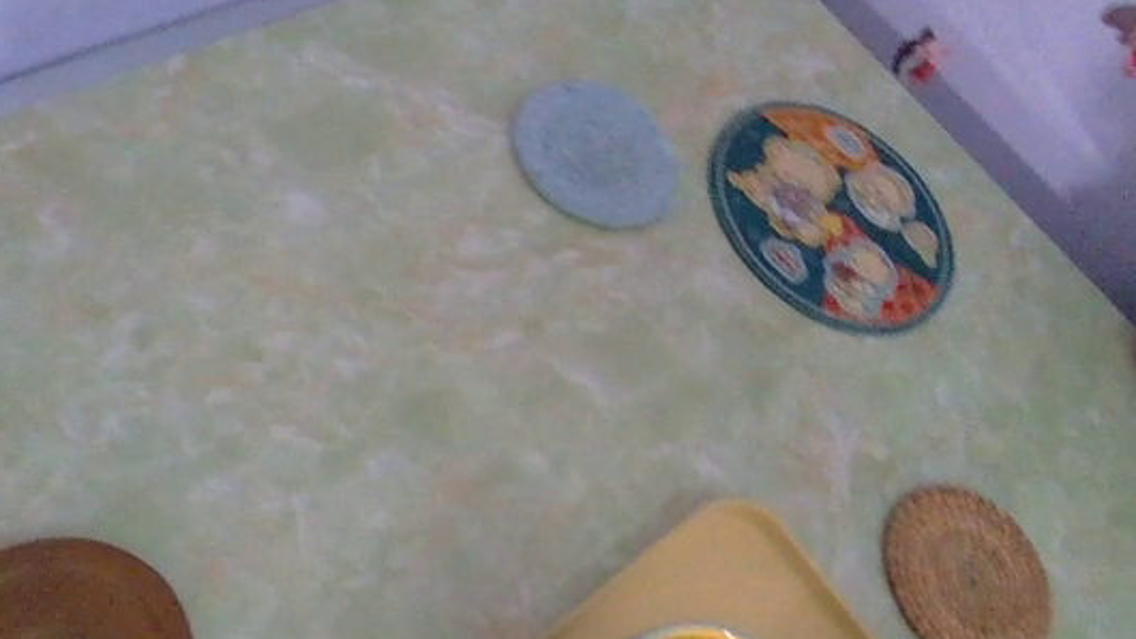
Input: Can you estimate how wide the grey coaster at (594, 153) actually is?
Output: 4.2 inches wide.
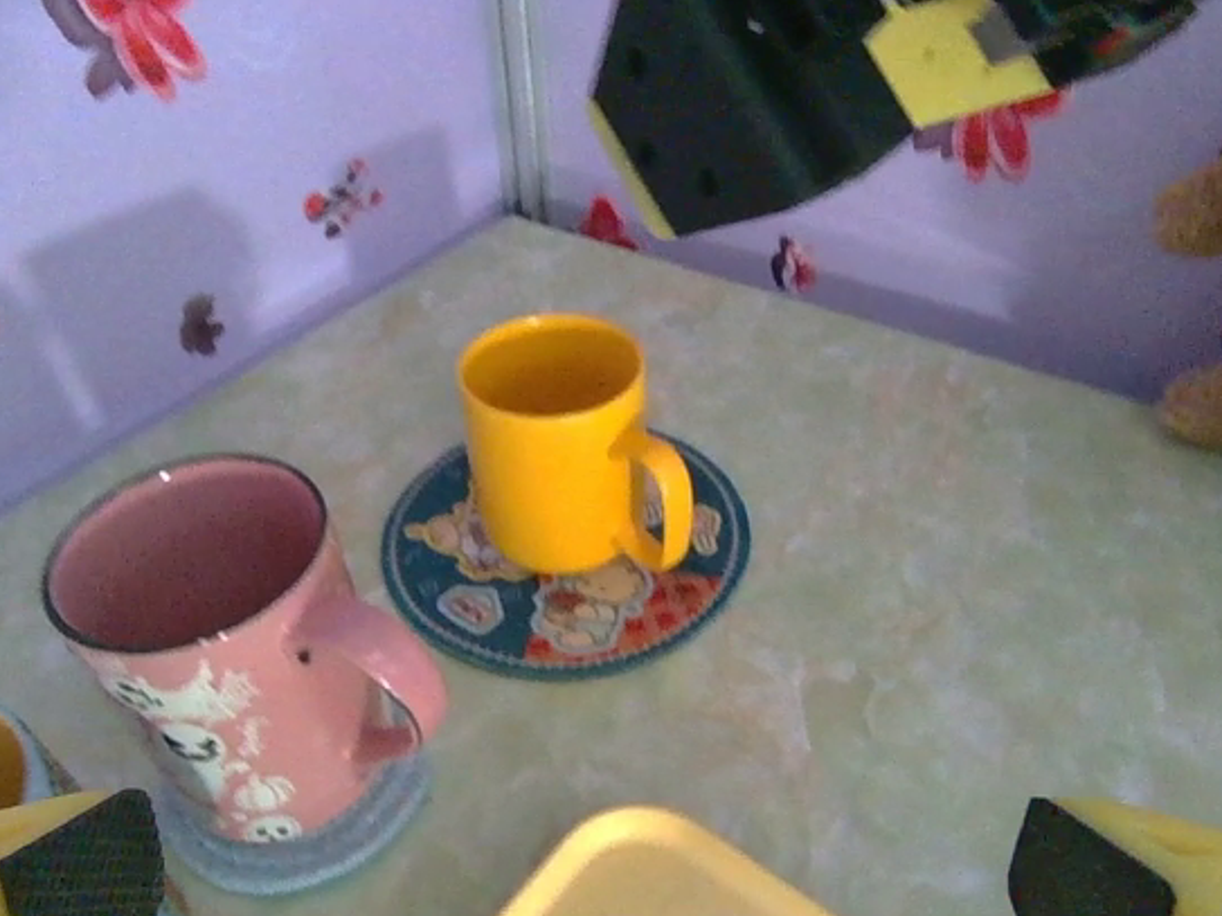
Input: Can you estimate how wide the pink cup at (223, 635) actually is?
Output: 2.9 inches wide.
